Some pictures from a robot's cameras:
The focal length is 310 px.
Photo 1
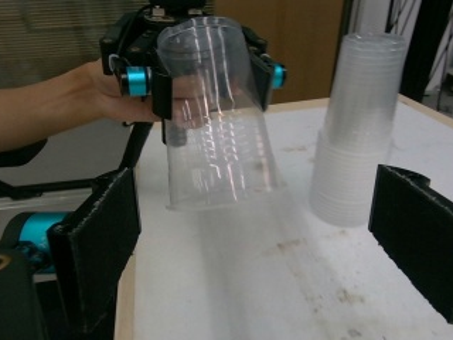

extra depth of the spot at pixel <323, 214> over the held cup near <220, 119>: 17.9 cm
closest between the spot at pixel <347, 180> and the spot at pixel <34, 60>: the spot at pixel <347, 180>
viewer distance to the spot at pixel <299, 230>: 32.2 cm
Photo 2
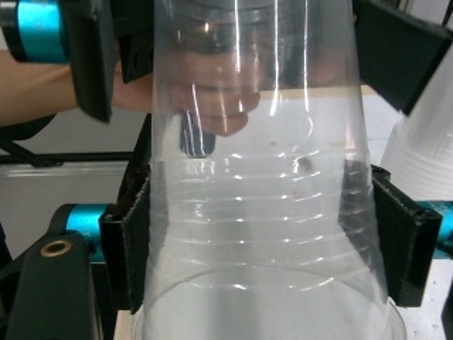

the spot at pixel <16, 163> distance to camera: 153.2 cm
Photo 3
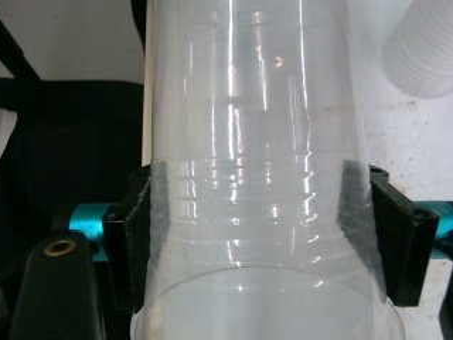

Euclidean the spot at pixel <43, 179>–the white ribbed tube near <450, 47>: 42.5 cm
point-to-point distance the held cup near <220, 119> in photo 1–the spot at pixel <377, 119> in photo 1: 17.7 cm
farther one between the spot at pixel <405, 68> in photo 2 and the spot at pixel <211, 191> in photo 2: the spot at pixel <405, 68> in photo 2
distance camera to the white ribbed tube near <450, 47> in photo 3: 20.9 cm
